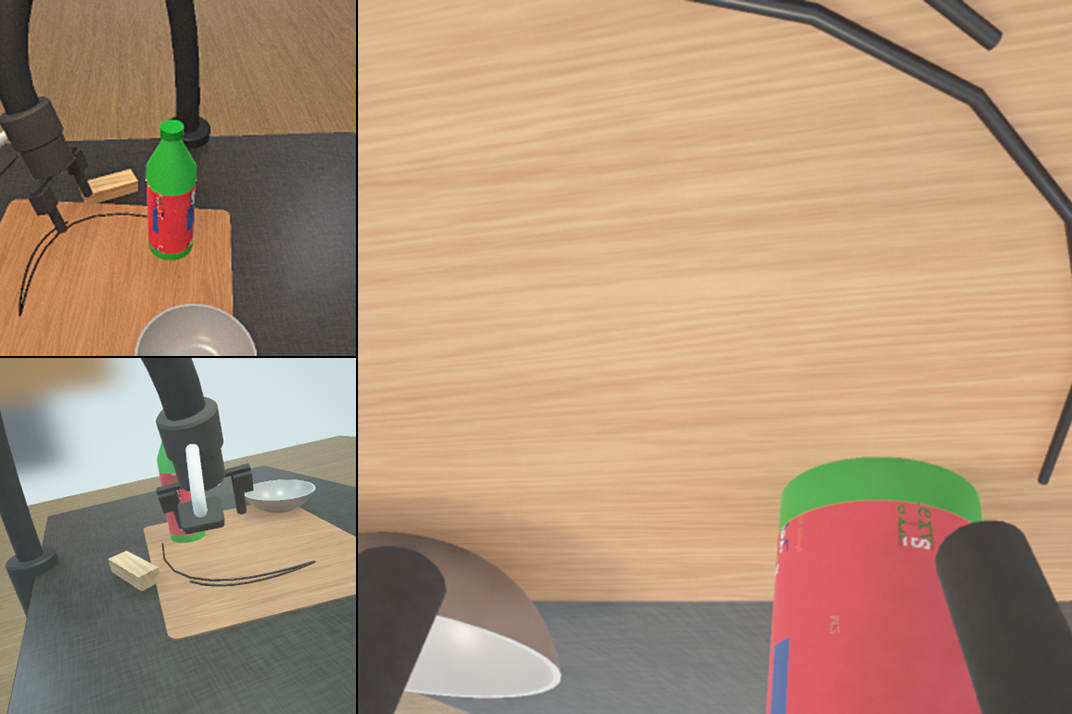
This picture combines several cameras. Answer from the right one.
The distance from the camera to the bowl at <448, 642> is 37.3 cm.
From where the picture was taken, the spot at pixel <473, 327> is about 19.5 cm away.
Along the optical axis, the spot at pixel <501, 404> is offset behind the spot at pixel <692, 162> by 8.0 cm.
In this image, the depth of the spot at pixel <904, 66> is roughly 11.9 cm.
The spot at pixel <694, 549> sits 29.7 cm from the camera.
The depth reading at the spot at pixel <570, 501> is 27.4 cm.
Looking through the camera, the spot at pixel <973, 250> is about 15.4 cm away.
